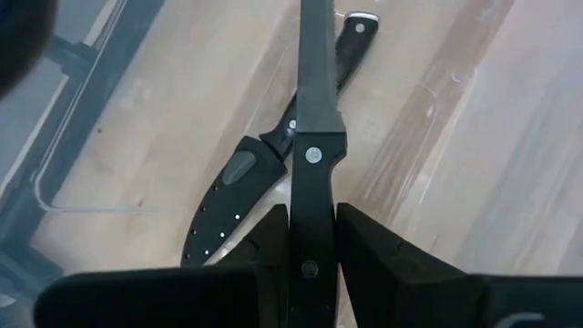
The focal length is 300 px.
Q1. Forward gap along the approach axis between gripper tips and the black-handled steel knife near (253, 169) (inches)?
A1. about 3.0 in

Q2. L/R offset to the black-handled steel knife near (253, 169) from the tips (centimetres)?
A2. left by 3.5 cm

